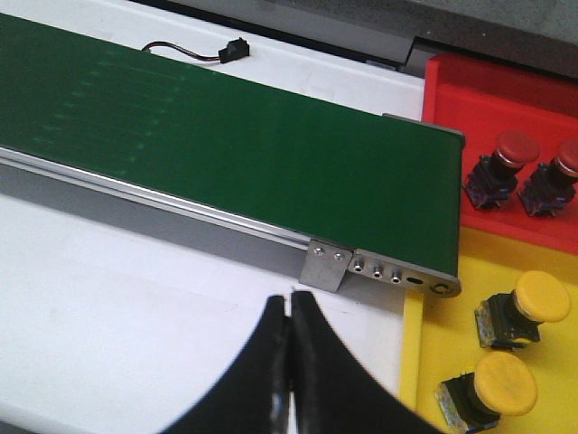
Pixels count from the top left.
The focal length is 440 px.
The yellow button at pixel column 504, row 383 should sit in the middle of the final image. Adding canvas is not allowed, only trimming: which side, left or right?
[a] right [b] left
[b]
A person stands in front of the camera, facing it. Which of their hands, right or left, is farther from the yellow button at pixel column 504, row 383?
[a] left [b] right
[b]
